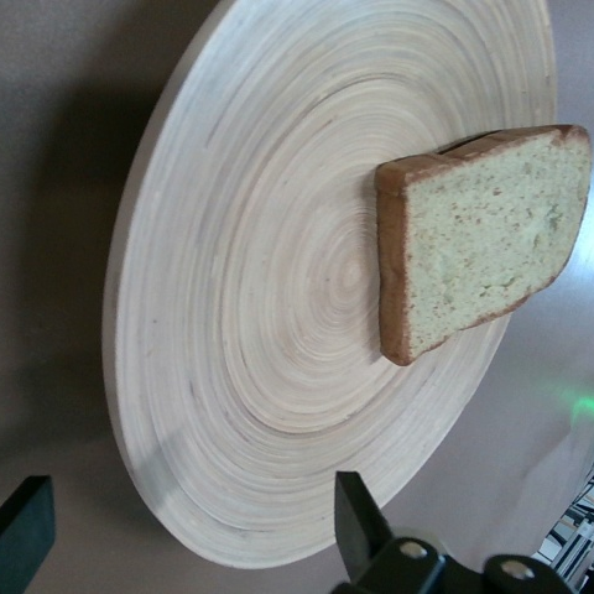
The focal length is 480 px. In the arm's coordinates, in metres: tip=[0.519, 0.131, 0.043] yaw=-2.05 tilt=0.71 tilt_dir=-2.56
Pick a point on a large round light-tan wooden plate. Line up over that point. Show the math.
Large round light-tan wooden plate: at (251, 384)
Where the gripper would land: (172, 458)
Error right in the image ~ 0.054 m
Error up in the image ~ 0.000 m
Image right, in the arm's axes = (cos(yaw), sin(yaw)) = (cos(-2.05), sin(-2.05)) = (-0.461, -0.887)
Image up, in the arm's axes = (-sin(yaw), cos(yaw)) = (0.887, -0.461)
Move = error right * image right + error up * image up = 0.054 * (-0.461, -0.887) + 0.000 * (0.887, -0.461) = (-0.025, -0.048) m
New position = tip + move = (0.519, 0.131) + (-0.025, -0.048) = (0.494, 0.083) m
Length of the move = sqrt((-0.025)**2 + (-0.048)**2) = 0.054 m
Lined up already (within 0.02 m)? 0.054 >= 0.02, so no
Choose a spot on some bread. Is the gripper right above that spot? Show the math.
Bread: at (479, 217)
Where the gripper would land: (172, 458)
Error right in the image ~ 0.192 m
Error up in the image ~ 0.059 m
Image right, in the arm's axes = (cos(yaw), sin(yaw)) = (cos(-2.05), sin(-2.05)) = (-0.461, -0.887)
Image up, in the arm's axes = (-sin(yaw), cos(yaw)) = (0.887, -0.461)
Move = error right * image right + error up * image up = 0.192 * (-0.461, -0.887) + 0.059 * (0.887, -0.461) = (-0.036, -0.198) m
New position = tip + move = (0.519, 0.131) + (-0.036, -0.198) = (0.483, -0.067) m
Length of the move = sqrt((-0.036)**2 + (-0.198)**2) = 0.201 m
Lined up (within 0.02 m)? 0.201 >= 0.02, so no
